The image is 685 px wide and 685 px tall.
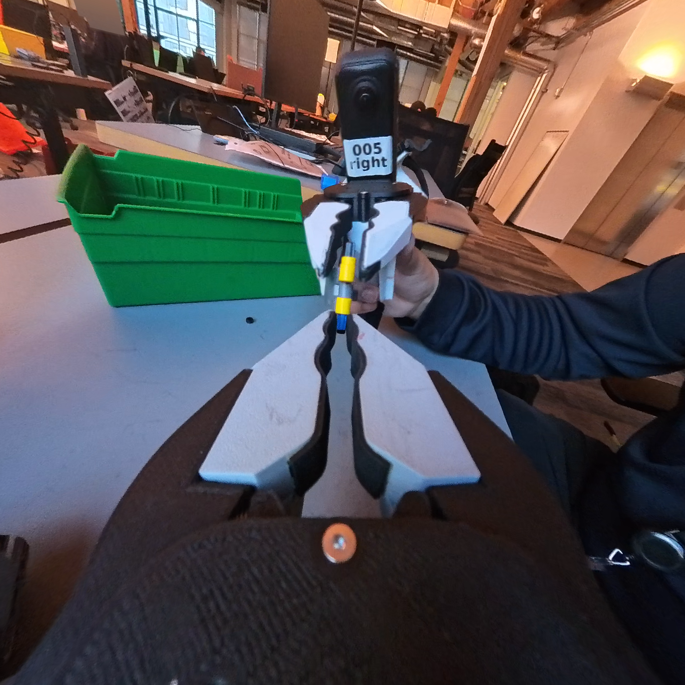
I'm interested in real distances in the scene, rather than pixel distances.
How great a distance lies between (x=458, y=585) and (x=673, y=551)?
334mm

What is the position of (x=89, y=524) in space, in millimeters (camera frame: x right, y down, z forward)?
(-134, 97, 152)

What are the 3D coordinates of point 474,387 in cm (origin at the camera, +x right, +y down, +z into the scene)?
(14.7, 5.0, 32.1)

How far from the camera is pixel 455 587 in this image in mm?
45

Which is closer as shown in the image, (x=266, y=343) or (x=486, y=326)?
(x=266, y=343)

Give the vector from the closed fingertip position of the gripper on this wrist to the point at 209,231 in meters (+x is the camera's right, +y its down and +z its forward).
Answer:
(-0.126, -0.091, 0.121)

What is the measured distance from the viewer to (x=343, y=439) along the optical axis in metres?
0.23

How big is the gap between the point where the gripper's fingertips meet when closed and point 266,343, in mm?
167

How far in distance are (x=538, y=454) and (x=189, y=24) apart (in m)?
7.74

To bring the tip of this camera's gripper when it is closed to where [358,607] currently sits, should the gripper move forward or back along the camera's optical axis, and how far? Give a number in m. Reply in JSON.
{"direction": "back", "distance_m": 0.109}

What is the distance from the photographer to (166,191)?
400mm

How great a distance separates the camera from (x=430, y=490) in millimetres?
62

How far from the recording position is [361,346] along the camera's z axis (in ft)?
0.35

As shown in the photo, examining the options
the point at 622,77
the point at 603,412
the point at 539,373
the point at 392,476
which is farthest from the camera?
the point at 622,77

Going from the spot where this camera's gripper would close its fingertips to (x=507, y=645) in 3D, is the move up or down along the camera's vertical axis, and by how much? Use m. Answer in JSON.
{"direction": "down", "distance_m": 0.057}

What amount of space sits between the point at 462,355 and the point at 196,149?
24.85 inches

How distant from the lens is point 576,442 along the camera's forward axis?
15.67 inches

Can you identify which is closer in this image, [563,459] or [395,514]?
[395,514]

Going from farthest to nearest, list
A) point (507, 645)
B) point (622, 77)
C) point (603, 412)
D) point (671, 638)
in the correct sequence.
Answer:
point (622, 77) > point (603, 412) > point (671, 638) > point (507, 645)

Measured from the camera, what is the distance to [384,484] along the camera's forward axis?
71 millimetres

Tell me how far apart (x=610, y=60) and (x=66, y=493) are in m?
6.74

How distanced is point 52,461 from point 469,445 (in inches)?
9.08

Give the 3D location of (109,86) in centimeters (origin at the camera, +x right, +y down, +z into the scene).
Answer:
(-129.1, -141.9, 159.4)

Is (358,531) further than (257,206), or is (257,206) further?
(257,206)

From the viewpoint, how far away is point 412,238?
0.23m

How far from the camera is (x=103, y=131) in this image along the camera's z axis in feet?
1.81

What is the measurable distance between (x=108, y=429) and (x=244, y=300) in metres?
0.19
